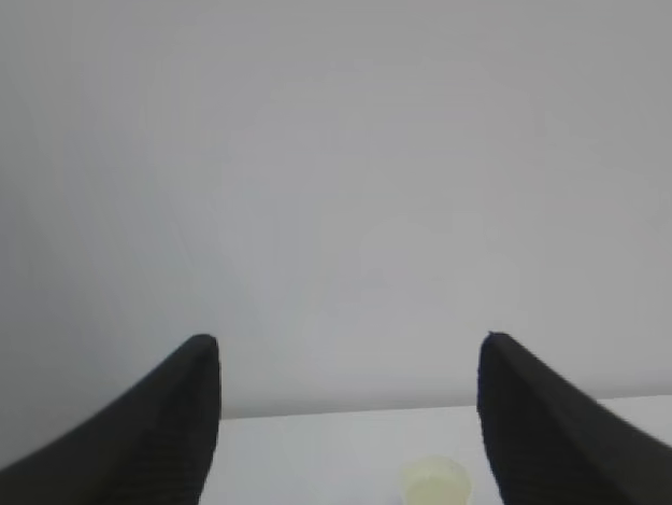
Prompt: At what distance from the camera does the surface at <512, 110> appear (inches)? Digits only.
Response: 21.8

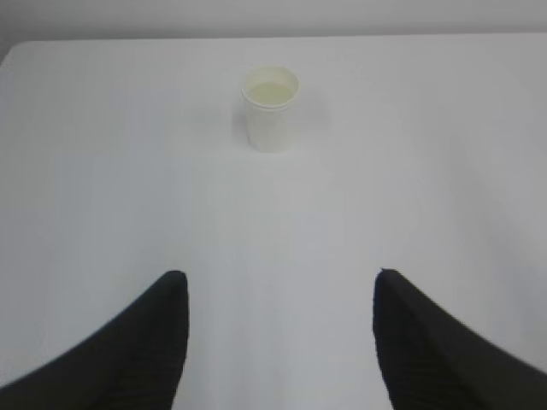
Prompt: At what distance from the camera does the surface at <484, 108> appear (inches)? Digits only.
Response: 22.8

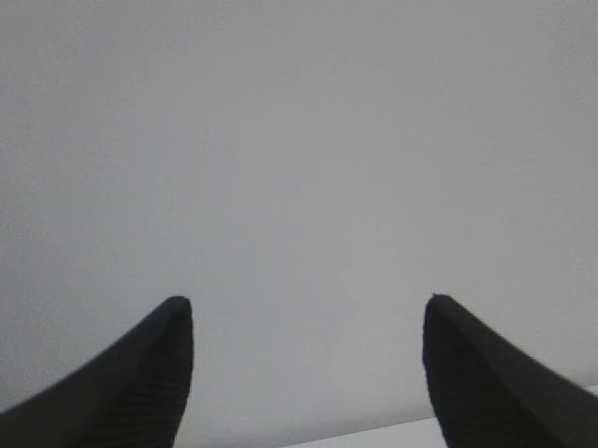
Prompt: At what distance from the camera does the surface at <403, 75> appear (inches)? Digits only.
Response: 19.0

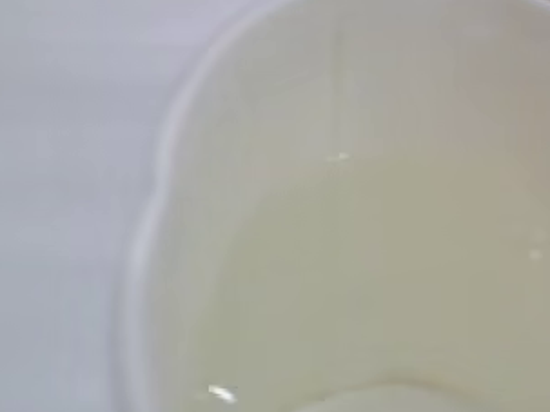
Prompt: At what distance from the camera does the surface at <44, 282> appear (inches)? Digits only.
Response: 11.6

